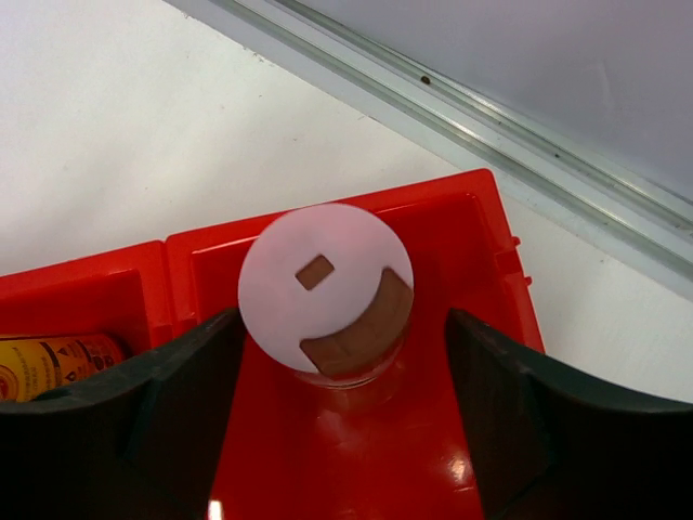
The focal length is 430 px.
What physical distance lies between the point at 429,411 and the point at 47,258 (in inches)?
8.63

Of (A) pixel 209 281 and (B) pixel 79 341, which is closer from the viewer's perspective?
(A) pixel 209 281

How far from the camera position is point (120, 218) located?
0.767 feet

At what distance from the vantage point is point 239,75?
0.246 meters

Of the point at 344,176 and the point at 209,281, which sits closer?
the point at 209,281

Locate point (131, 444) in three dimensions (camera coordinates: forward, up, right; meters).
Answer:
(0.075, -0.033, -0.037)

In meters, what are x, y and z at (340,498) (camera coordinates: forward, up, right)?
(0.202, -0.115, -0.001)

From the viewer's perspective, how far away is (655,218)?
245 mm

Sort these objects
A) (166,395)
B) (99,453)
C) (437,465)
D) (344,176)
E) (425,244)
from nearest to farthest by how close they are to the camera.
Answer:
1. (99,453)
2. (166,395)
3. (425,244)
4. (437,465)
5. (344,176)

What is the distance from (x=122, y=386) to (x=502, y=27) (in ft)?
0.783

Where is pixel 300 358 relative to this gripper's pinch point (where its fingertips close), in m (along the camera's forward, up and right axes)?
(-0.038, -0.005, -0.011)

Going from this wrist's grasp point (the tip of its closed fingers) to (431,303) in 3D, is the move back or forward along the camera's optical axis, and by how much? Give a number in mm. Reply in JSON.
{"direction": "forward", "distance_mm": 60}

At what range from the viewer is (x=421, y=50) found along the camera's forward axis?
269 millimetres

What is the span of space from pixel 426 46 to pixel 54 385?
26.3 centimetres

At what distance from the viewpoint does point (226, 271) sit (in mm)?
158

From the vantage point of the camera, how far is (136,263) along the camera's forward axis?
14.9 cm

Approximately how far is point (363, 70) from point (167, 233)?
15.0 centimetres

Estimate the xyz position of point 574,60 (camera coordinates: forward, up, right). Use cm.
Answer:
(21.5, 10.1, 11.8)

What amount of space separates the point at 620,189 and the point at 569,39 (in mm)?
97

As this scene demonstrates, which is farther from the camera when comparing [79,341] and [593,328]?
[593,328]

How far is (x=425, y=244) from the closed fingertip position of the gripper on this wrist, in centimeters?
5.3

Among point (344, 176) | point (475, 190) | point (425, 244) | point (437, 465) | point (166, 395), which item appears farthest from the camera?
point (344, 176)

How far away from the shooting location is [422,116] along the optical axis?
0.833 feet

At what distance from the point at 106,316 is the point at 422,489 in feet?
0.539

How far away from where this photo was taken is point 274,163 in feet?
0.771

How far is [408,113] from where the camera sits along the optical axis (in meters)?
0.254

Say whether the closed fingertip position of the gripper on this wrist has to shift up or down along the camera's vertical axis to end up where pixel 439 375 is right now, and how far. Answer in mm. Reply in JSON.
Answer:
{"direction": "down", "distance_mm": 37}
